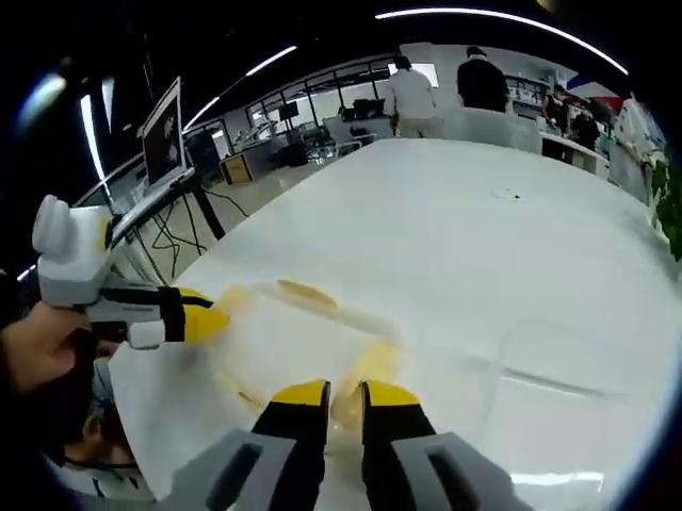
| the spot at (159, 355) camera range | 19.1cm |
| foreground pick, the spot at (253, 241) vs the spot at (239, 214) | The spot at (253, 241) |
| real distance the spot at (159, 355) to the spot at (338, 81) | 519.3cm |
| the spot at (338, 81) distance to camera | 342.6cm |
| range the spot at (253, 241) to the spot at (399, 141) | 68.6cm |
